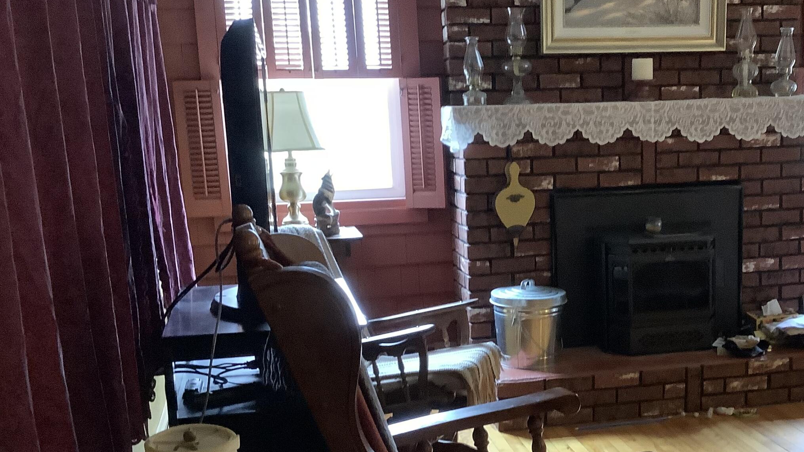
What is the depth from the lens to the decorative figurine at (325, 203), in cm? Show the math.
Edges: (324, 174), (337, 235)
Real size across the line of sight ≈ 28.9 cm
Size in the image = √((337 - 324)² + (235 - 174)²) = 62 px
Focal length ≈ 1060 px
Depth = focal length · real size / size in the image = 1060 · 28.9 / 62 = 494.1 cm
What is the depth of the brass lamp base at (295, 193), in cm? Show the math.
Edges: (287, 154), (295, 224)
Real size across the line of sight ≈ 31.2 cm
Size in the image = √((295 - 287)² + (224 - 154)²) = 70 px
Depth = focal length · real size / size in the image = 1060 · 31.2 / 70 = 472.5 cm
